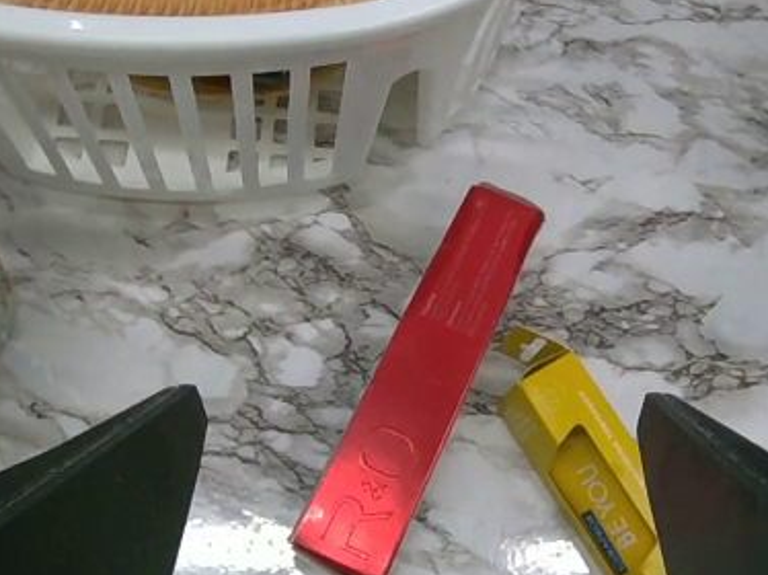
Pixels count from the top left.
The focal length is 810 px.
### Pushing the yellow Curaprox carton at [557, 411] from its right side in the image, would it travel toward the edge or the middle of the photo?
the middle

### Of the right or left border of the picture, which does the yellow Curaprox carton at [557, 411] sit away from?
left

